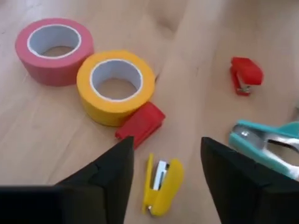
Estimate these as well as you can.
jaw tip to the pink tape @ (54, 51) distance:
154 mm
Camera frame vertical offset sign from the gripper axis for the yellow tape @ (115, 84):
up
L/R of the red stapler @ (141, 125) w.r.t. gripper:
left
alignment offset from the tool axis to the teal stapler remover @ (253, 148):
right 70 mm, then down 26 mm
